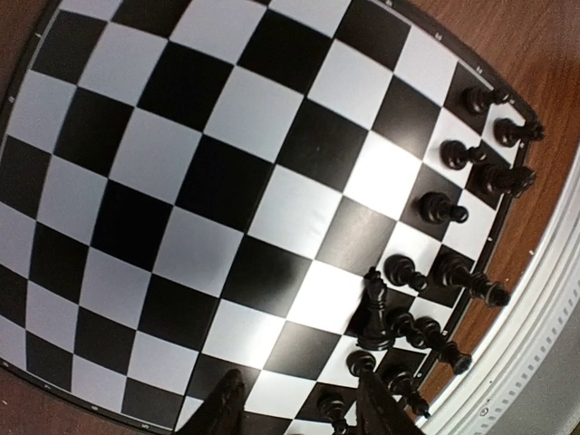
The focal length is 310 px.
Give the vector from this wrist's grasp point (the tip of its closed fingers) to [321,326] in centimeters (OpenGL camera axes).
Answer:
(1.0, 0.4, -5.1)

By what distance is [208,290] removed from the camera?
12.8 centimetres

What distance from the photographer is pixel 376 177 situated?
134mm

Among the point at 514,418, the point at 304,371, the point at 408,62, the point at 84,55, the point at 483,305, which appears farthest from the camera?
the point at 514,418

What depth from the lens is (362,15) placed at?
4.64 inches

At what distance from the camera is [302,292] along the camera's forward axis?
0.138m

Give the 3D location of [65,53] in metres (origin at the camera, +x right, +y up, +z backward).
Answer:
(-0.103, 0.077, -0.093)

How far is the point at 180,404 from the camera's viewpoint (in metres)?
0.138

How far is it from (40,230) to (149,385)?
3.72 inches

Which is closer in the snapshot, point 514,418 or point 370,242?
point 370,242

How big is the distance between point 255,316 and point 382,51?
0.137 metres

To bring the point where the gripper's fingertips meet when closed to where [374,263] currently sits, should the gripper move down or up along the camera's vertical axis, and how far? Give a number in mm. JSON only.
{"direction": "up", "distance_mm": 35}

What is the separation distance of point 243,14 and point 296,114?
0.169ft

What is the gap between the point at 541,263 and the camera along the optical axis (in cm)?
19.9

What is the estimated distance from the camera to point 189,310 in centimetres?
12.8

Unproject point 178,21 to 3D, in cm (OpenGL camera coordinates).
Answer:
(-5.1, 8.7, -10.3)

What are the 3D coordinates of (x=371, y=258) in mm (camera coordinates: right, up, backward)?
(35, -15, -142)

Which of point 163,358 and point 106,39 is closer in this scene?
point 106,39

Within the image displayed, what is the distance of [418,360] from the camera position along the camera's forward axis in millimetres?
164

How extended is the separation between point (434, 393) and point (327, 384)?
112 mm

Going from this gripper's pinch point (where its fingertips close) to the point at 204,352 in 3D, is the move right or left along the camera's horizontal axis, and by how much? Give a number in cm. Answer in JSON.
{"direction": "left", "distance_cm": 4.6}

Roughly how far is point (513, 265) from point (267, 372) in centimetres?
18.9

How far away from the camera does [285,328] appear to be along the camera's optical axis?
0.459 ft

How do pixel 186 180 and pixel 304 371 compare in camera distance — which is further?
pixel 304 371

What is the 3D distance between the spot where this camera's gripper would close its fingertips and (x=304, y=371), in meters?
0.059

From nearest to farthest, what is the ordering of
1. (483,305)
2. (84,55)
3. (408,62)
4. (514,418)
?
(84,55) → (408,62) → (483,305) → (514,418)

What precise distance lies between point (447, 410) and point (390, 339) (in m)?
0.149
